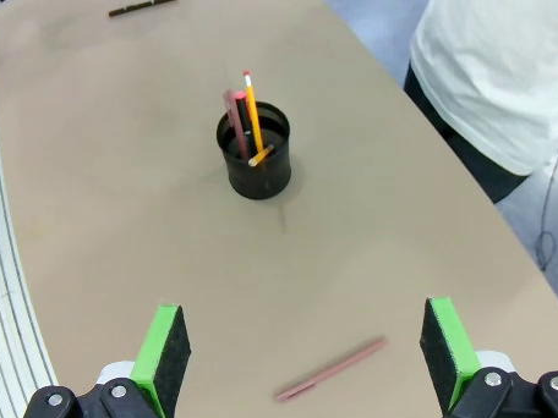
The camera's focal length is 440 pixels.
the dark red pen @ 332,369 depth value: 47.0 cm
distance from the yellow-orange pencil @ 252,109 to the surface at 342,312: 25.1 cm
dist the surface at 269,219 to the dark red pen @ 332,369: 19.7 cm
range offset the surface at 164,93 behind the surface at 269,219: 8.7 cm
viewer distance to the yellow-orange pencil @ 252,109: 48.1 cm
